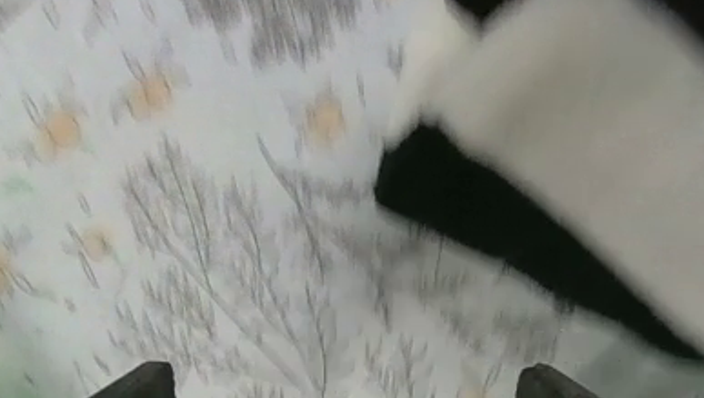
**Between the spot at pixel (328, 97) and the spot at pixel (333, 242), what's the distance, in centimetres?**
4.9

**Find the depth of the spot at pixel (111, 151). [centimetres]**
27.8

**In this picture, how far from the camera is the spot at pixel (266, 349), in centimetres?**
26.7

